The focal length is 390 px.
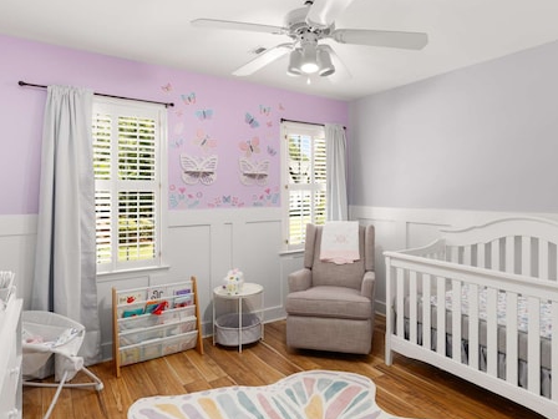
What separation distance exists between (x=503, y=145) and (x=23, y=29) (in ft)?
11.4

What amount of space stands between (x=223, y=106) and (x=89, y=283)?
182cm

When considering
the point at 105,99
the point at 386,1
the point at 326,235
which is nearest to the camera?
the point at 386,1

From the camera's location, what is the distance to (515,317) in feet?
6.93

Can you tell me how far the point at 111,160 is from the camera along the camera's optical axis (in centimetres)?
311

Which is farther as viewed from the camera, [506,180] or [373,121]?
[373,121]

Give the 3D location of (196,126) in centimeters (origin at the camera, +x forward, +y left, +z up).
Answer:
(343, 72, 73)

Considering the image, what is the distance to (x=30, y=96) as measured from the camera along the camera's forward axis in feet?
9.20

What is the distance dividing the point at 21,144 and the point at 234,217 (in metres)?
1.70

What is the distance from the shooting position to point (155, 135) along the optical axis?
329cm

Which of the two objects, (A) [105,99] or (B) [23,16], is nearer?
(B) [23,16]

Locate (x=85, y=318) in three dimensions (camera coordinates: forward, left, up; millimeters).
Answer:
(2958, 1390, -782)

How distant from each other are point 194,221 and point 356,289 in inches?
60.4

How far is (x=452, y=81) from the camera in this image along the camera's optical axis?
322 cm

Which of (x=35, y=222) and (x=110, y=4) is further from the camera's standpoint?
(x=35, y=222)

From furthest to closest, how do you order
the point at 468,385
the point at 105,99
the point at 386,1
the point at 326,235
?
the point at 326,235
the point at 105,99
the point at 468,385
the point at 386,1

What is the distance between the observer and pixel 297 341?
123 inches

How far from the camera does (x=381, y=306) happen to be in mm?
4047

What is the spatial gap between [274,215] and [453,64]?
2.11 metres

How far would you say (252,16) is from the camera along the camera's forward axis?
2.27 meters

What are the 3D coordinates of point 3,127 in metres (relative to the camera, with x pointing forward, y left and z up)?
(2.73, 1.85, 0.55)

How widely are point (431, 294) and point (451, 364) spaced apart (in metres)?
0.50

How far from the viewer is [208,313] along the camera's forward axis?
3589 mm
